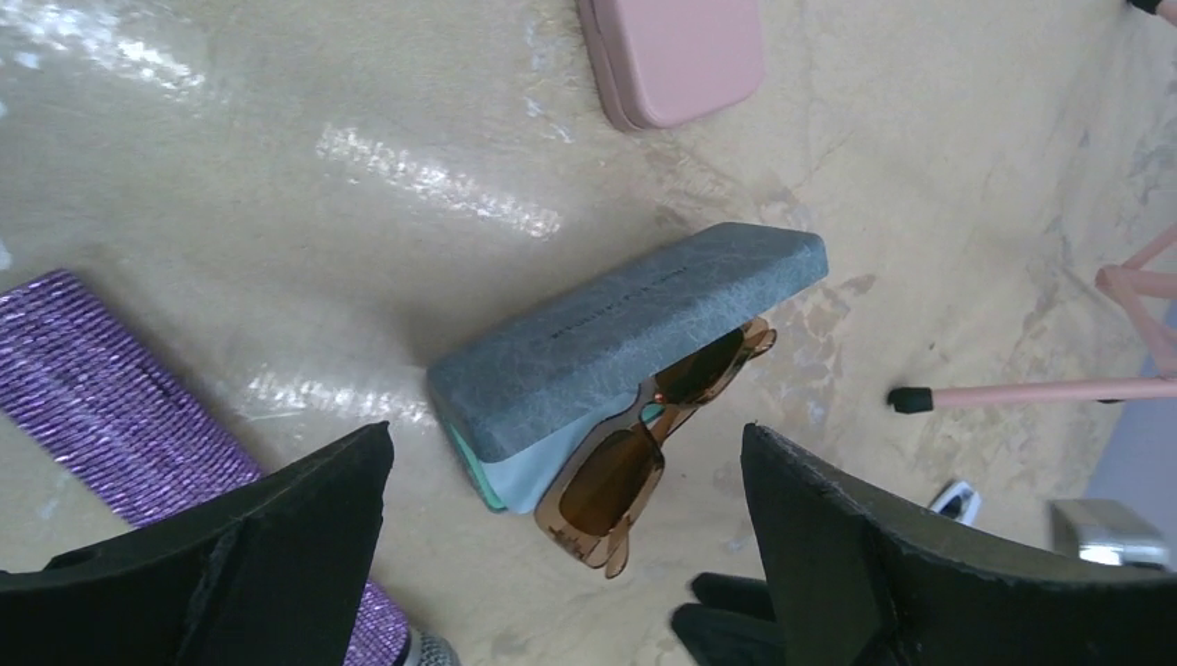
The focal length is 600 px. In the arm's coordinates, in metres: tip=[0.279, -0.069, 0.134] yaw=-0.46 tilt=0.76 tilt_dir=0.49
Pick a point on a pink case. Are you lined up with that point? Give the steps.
Pink case: at (676, 49)
Spot straight below the gripper: (433, 331)
Error right in the image ≈ 0.097 m
Error up in the image ≈ 0.116 m
Image right, in the arm's axes = (cos(yaw), sin(yaw)) = (cos(-0.46), sin(-0.46)) = (0.896, -0.444)
Image up, in the arm's axes = (-sin(yaw), cos(yaw)) = (0.444, 0.896)
Move = error right · image right + error up · image up = 0.097 · (0.896, -0.444) + 0.116 · (0.444, 0.896) = (0.138, 0.061) m
New position = tip + move = (0.279, -0.069) + (0.138, 0.061) = (0.417, -0.008) m
Length of the move = √(0.138² + 0.061²) = 0.151 m
Lined up (within 0.02 m)? 0.151 ≥ 0.02, so no
